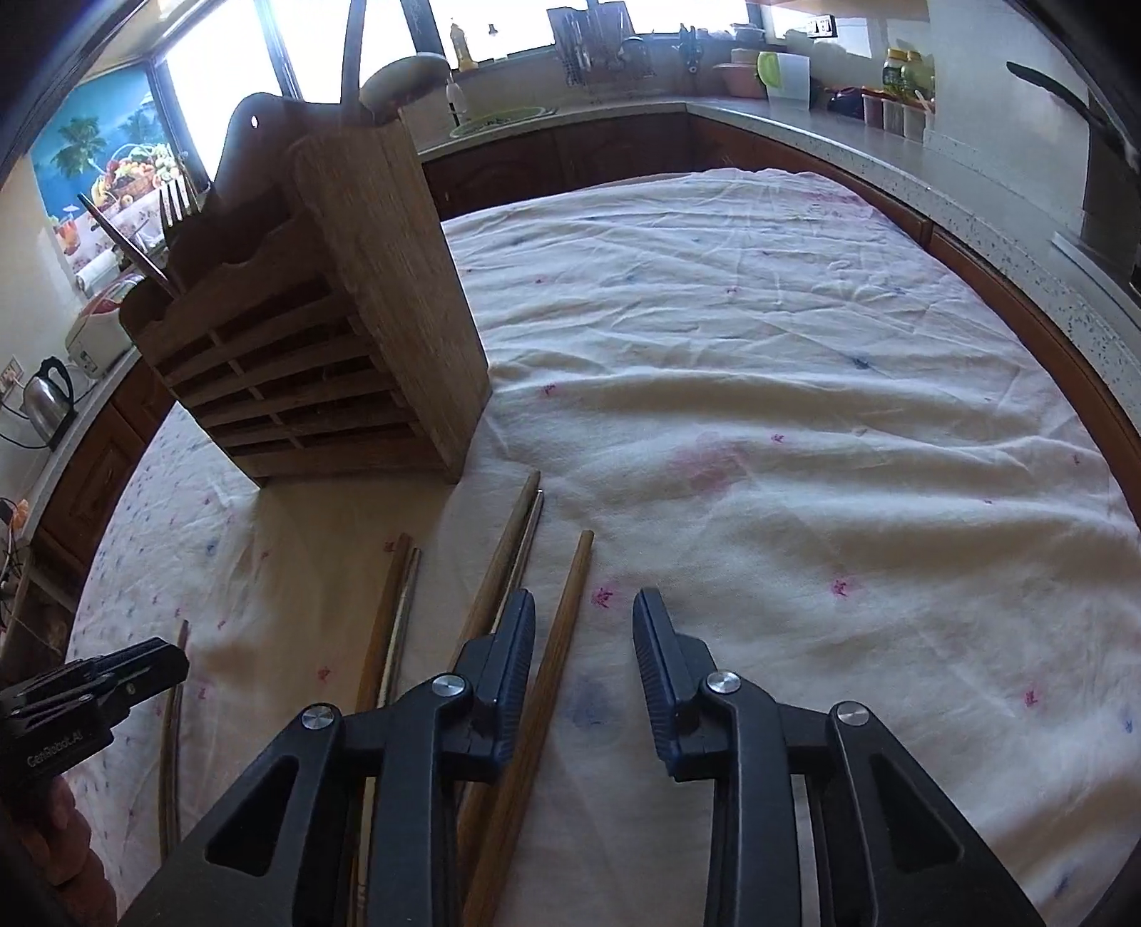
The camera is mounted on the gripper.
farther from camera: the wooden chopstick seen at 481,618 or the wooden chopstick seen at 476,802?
the wooden chopstick seen at 481,618

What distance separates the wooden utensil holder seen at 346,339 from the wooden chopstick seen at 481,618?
9.7 centimetres

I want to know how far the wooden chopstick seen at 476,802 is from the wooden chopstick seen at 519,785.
1.4 centimetres

